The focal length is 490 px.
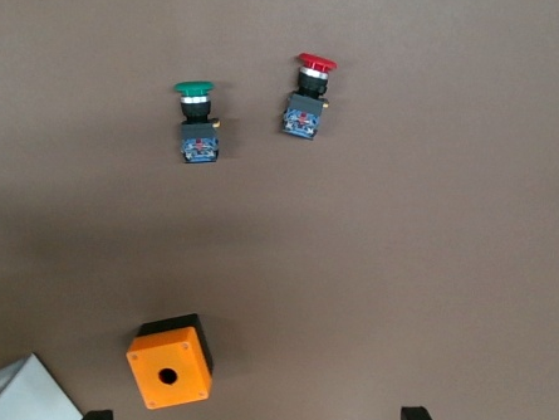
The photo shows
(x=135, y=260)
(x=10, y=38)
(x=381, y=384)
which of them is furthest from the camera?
(x=381, y=384)

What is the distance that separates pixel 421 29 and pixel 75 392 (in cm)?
58.6

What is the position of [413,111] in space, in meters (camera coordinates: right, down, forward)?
(0.140, -0.102, 0.509)

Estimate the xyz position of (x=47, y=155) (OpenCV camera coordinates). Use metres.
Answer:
(-0.246, -0.057, 0.523)

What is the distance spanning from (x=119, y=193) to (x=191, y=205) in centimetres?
7.9

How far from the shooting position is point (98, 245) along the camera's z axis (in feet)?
1.814

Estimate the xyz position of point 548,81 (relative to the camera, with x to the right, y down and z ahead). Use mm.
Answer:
(277, -133, 500)

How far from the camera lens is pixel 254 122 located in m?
0.513

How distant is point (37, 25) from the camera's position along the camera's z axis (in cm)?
48.7

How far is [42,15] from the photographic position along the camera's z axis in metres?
0.484

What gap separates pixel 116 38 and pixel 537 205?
1.576 ft

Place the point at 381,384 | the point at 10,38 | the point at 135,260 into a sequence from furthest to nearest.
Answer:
the point at 381,384
the point at 135,260
the point at 10,38

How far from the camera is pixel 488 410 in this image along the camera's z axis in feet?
2.028

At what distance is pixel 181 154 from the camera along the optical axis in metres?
0.523

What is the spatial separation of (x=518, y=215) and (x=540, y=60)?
165 millimetres

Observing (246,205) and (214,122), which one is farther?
(246,205)

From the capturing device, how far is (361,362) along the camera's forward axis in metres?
0.597

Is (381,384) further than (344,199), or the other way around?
(381,384)

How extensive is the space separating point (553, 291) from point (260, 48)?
43.9cm

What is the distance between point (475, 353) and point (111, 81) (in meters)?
0.527

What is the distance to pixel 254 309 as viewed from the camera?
57.6 centimetres

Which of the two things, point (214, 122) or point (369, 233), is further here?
point (369, 233)

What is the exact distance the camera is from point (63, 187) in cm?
53.4
